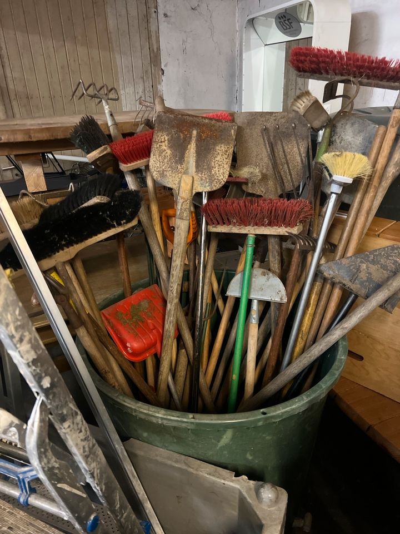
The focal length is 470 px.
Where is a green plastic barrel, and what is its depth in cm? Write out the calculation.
Pixel: (234, 434)
Edges: (111, 416), (316, 434)
Apparent span = √((316 - 111)² + (434 - 416)²) = 206 px
True span ≈ 61.3 cm
Depth = focal length × true span / apparent span = 470 × 61.3 / 206 = 139.9 cm
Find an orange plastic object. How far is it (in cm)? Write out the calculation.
Pixel: (138, 323)
Edges: (128, 359), (150, 286)
Apparent span = √((150 - 128)² + (359 - 286)²) = 76 px
True span ≈ 26.0 cm
Depth = focal length × true span / apparent span = 470 × 26.0 / 76 = 160.8 cm
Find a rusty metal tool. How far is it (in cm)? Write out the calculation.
Pixel: (187, 174)
Edges: (160, 399), (196, 116)
Apparent span = √((196 - 160)² + (399 - 116)²) = 285 px
True span ≈ 89.4 cm
Depth = focal length × true span / apparent span = 470 × 89.4 / 285 = 147.4 cm
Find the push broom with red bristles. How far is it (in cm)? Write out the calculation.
Pixel: (252, 226)
Edges: (229, 411), (260, 197)
Apparent span = √((260 - 229)² + (411 - 197)²) = 216 px
True span ≈ 67.0 cm
Depth = focal length × true span / apparent span = 470 × 67.0 / 216 = 145.8 cm
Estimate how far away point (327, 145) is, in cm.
162.4
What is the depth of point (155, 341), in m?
1.580
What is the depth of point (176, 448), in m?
1.418
